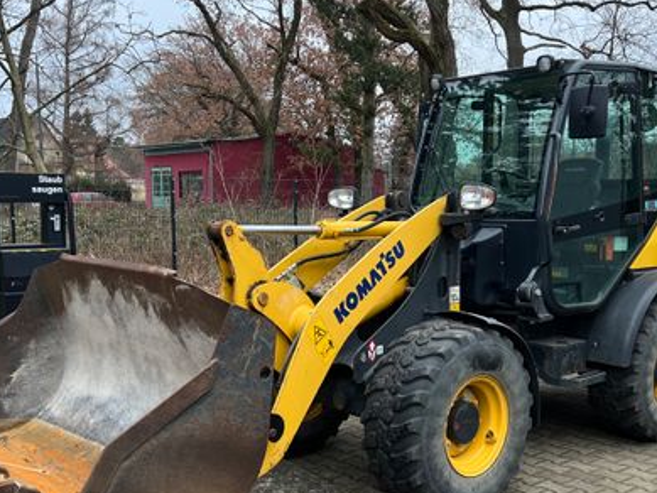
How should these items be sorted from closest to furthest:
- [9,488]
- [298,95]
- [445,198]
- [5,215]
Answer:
[9,488]
[445,198]
[5,215]
[298,95]

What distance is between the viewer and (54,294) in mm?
4456

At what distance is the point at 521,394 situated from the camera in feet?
14.2

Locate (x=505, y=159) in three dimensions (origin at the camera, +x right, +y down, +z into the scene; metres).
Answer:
(1.12, -0.55, 5.26)

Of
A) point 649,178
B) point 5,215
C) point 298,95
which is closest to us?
point 649,178

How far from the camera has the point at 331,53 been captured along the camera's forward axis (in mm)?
24363

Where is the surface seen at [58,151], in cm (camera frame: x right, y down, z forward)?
(-1106, -389, 3435)

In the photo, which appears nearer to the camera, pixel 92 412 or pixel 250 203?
pixel 92 412

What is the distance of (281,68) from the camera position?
25158 mm

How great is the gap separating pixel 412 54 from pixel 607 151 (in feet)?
62.7

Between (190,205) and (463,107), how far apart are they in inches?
298

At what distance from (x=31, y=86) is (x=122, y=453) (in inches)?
1104

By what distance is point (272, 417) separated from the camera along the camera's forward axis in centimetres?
362

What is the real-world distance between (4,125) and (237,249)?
973 inches

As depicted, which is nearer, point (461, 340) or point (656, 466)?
point (461, 340)

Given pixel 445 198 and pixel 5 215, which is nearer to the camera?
pixel 445 198

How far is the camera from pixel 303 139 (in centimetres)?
2794

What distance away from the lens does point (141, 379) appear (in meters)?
4.03

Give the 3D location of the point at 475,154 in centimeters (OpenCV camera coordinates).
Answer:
(95, -59, 543)

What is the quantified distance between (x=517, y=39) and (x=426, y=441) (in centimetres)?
2243

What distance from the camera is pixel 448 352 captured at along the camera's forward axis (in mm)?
3954

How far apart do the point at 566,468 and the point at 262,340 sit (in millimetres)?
2490

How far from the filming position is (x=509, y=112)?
17.4ft
